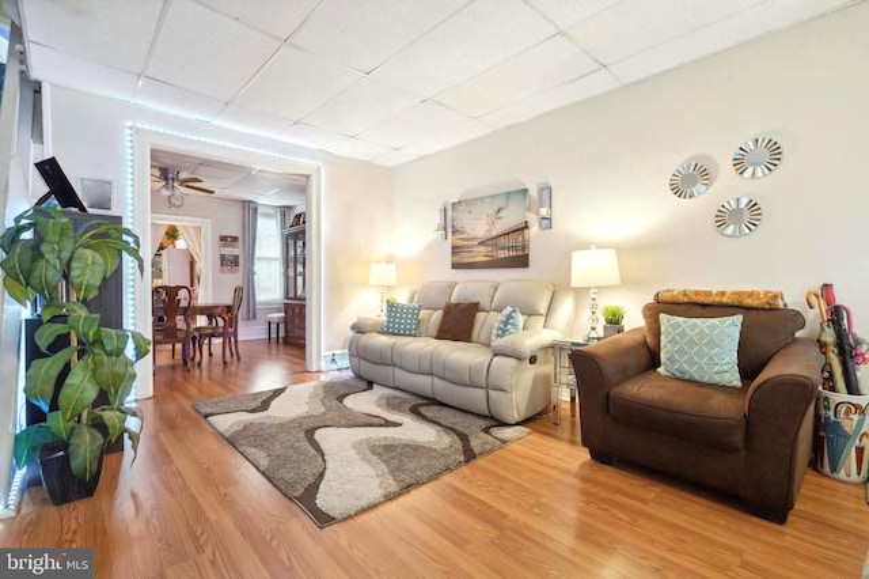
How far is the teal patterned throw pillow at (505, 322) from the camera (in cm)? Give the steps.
Opposite edges: (518, 308), (492, 342)
True span: about 34.8 cm
Span in the image = sqrt((518 - 492)^2 + (342 - 308)^2) = 43 px
Focal length: about 410 px
Distance from the camera = focal length * true span / span in the image = 410 * 34.8 / 43 = 331.8 cm
